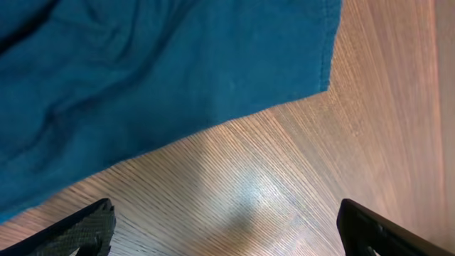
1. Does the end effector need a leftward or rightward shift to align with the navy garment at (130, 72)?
Should be left.
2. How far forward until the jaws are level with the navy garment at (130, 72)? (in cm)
It's 3.5 cm.
